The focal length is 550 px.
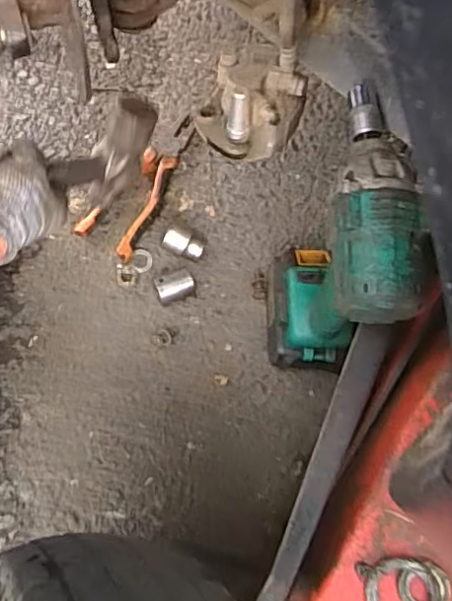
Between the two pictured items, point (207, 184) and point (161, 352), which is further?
point (207, 184)

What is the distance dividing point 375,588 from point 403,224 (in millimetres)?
240

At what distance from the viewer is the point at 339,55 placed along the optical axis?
0.430 m

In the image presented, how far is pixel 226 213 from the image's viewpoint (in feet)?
2.085

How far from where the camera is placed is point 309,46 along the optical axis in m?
0.436

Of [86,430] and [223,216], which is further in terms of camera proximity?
[223,216]

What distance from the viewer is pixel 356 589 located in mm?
394

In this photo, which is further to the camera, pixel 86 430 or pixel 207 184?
pixel 207 184

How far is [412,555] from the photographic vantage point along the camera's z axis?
1.300 feet

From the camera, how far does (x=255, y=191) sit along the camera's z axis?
0.647m

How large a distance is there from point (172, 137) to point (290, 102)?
0.710 feet

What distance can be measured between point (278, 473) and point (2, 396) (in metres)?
0.285

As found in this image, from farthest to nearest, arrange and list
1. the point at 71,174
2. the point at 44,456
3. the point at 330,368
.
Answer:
the point at 330,368 → the point at 44,456 → the point at 71,174

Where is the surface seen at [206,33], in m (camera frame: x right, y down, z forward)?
(-0.026, -0.349, 0.709)

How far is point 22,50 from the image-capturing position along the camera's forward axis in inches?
12.23

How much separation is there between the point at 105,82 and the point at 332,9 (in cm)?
35.3

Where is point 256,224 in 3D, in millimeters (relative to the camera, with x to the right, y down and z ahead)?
(32, -88, 636)

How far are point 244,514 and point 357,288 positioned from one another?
0.288 meters

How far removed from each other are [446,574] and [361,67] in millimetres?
360

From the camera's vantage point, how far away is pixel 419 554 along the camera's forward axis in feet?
1.303

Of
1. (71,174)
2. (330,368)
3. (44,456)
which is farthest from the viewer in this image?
(330,368)

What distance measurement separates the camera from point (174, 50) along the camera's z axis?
2.273 feet

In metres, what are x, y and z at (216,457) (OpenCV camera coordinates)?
(-0.012, 0.154, 0.558)
